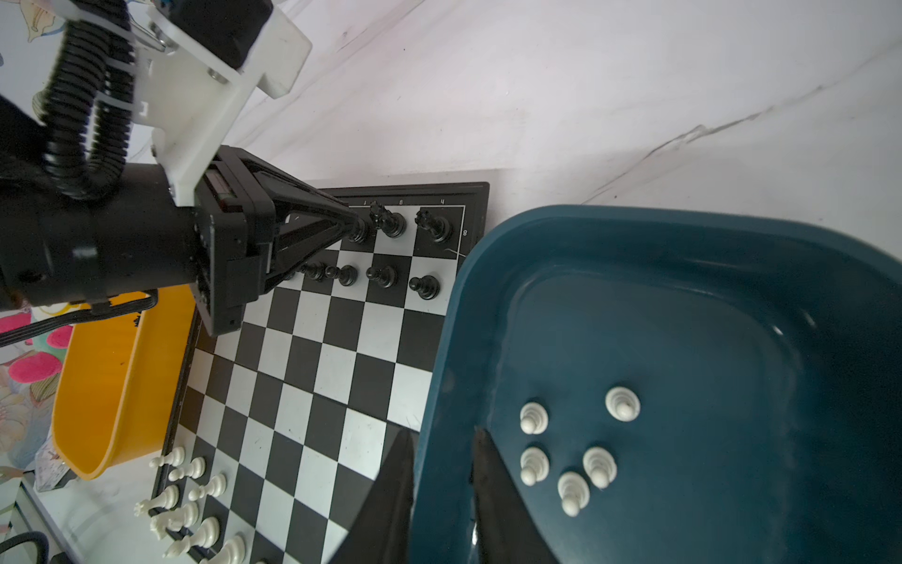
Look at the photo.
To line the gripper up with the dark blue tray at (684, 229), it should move 10 centimetres right and 4 centimetres up.
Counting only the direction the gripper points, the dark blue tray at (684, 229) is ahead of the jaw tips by 5 centimetres.
